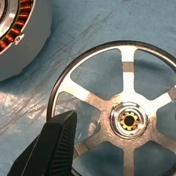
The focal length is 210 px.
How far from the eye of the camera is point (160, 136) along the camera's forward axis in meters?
0.121

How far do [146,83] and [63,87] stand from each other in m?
0.069

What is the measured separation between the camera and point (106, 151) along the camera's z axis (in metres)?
0.154

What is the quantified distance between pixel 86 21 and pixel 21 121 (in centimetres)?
10.3

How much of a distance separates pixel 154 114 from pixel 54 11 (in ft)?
0.446

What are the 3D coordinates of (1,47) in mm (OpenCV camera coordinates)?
(-65, -30, 160)

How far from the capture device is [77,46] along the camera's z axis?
180mm

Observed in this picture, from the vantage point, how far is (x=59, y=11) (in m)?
0.192

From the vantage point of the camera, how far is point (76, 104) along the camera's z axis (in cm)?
16.8

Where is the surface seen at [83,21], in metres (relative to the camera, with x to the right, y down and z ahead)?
(-0.004, -0.059, 0.184)

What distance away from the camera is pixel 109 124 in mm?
112

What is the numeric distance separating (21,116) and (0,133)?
0.91 inches

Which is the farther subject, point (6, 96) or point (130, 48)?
point (6, 96)

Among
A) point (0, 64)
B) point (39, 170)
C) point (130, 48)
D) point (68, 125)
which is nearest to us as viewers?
point (39, 170)

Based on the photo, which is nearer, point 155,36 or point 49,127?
point 49,127

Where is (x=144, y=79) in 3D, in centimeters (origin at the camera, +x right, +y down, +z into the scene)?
(4.5, -0.7, 15.9)

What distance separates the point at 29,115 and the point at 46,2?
0.306 feet

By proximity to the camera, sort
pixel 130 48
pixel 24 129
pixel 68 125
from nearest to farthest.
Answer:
pixel 68 125, pixel 130 48, pixel 24 129

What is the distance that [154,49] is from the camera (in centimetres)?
12.6

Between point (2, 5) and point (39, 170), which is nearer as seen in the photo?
point (39, 170)

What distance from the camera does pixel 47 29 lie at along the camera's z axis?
0.560ft

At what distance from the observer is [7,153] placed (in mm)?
175
